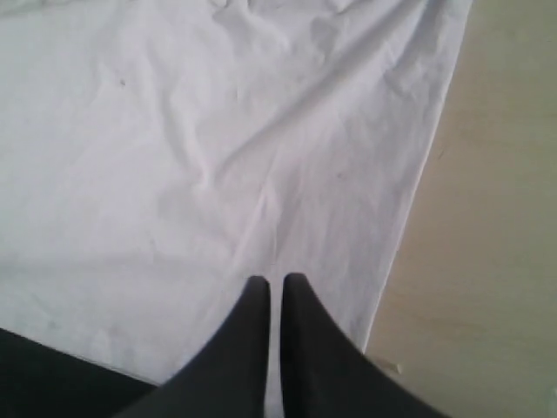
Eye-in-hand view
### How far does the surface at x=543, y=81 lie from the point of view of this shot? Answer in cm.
32.0 cm

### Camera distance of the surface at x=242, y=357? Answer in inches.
3.0 in

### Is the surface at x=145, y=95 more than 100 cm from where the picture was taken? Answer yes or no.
no

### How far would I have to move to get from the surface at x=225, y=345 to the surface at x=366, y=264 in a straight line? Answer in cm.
25.6 cm

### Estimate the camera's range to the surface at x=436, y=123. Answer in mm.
332 mm

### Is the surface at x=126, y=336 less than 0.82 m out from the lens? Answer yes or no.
yes

